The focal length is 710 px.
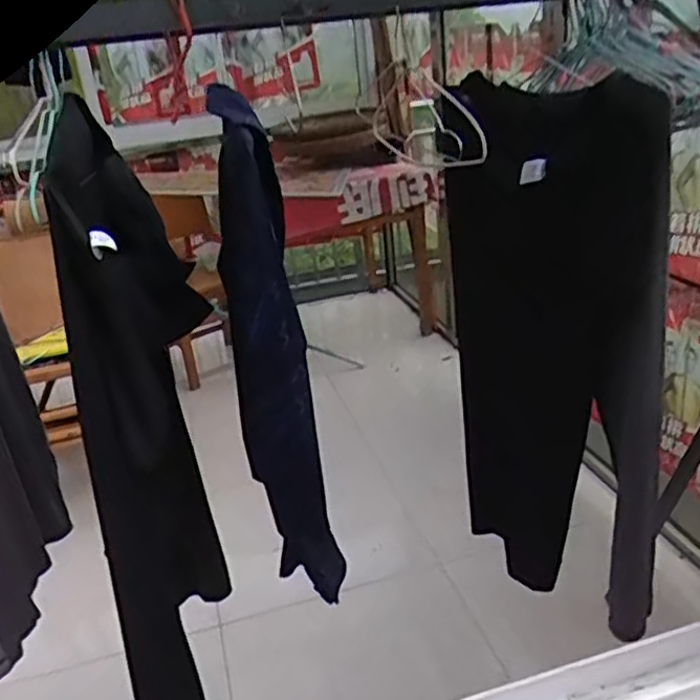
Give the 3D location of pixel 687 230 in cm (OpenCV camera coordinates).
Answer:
(83.5, -29.7, 176.4)

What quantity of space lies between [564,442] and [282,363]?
0.77 metres

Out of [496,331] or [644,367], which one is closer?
[644,367]

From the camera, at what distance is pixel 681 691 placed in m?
0.39

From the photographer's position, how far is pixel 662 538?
6.808ft

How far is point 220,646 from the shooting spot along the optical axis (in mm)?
1794

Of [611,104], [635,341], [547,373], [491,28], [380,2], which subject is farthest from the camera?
[491,28]

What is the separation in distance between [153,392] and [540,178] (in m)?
0.63

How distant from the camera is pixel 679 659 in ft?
1.36

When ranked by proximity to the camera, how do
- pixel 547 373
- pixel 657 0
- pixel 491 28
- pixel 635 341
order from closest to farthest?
pixel 657 0 < pixel 635 341 < pixel 547 373 < pixel 491 28

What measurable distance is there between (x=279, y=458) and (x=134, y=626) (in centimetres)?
30.8

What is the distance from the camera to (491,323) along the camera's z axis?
136.8cm

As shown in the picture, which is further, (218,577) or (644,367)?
(218,577)

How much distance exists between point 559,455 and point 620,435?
7.50 inches

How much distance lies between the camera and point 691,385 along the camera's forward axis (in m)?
1.89

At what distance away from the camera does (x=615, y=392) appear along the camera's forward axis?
1260 mm

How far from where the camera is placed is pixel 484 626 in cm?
215.6

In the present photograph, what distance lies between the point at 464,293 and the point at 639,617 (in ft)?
2.36

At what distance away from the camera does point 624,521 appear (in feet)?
4.41

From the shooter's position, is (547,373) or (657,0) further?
(547,373)

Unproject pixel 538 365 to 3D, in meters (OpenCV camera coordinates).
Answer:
(0.360, 0.029, 1.367)

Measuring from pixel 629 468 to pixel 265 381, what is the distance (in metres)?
0.72

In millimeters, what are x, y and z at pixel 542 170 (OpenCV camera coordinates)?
(282, -263, 1045)
